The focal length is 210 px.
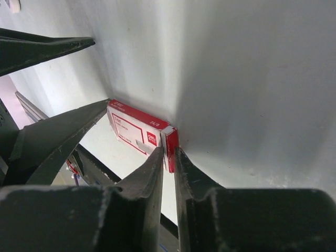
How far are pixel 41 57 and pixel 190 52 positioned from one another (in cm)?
9.1

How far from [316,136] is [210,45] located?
5.7 cm

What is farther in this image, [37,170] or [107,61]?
[107,61]

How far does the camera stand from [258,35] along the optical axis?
3.00 inches

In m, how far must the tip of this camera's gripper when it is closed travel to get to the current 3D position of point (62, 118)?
0.090

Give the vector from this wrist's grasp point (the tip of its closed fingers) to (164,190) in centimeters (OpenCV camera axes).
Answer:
(-0.5, 4.6, 5.5)

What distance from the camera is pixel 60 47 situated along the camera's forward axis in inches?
5.22

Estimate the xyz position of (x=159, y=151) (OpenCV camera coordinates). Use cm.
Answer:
(-0.7, 1.5, 13.2)

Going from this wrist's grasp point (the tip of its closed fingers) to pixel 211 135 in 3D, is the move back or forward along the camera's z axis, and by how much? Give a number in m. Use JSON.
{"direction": "back", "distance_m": 0.032}

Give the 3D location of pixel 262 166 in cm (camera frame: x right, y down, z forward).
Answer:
(4.6, 2.0, 10.3)

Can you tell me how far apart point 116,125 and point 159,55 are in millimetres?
86

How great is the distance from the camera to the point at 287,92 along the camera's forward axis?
78 mm

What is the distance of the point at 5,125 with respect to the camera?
141 millimetres

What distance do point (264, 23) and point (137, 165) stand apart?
0.592ft

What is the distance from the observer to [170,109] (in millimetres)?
134

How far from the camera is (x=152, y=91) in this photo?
140 mm

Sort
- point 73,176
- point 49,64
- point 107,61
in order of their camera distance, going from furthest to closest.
point 73,176, point 49,64, point 107,61

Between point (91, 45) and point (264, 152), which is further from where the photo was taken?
point (91, 45)

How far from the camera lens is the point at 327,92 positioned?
69 millimetres

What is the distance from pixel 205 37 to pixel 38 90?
43.2cm

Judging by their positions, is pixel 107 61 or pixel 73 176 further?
pixel 73 176

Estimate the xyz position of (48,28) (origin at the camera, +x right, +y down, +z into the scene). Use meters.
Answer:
(-0.137, -0.110, 0.228)

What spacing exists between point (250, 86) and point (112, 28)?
10.4 centimetres

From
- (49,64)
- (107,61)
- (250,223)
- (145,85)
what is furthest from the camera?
(49,64)

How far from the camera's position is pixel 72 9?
0.549 ft

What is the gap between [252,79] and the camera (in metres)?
0.086

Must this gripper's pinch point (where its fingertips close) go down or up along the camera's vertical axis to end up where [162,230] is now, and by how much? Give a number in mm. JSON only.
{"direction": "down", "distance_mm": 113}
